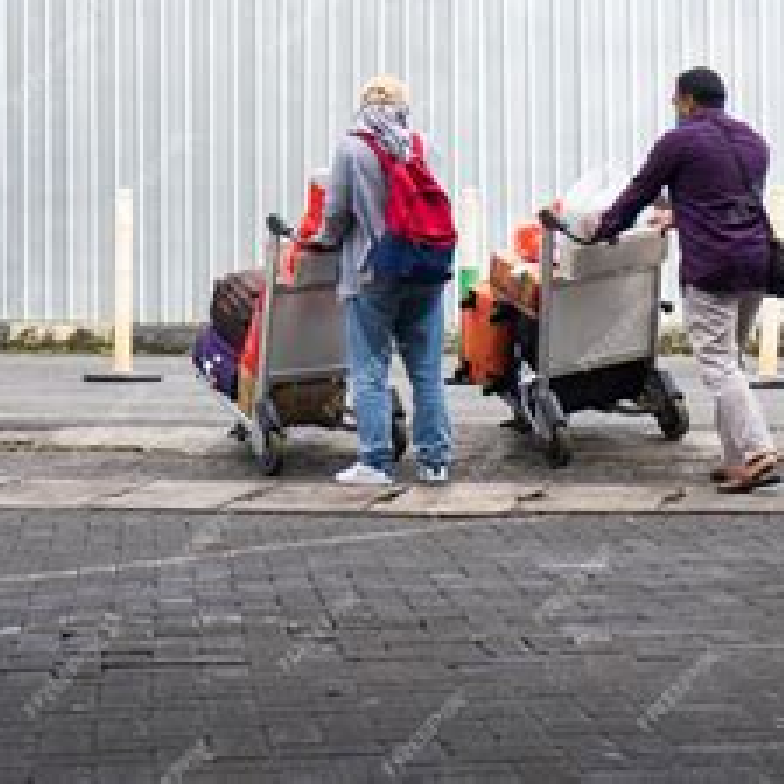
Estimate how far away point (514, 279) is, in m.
9.914
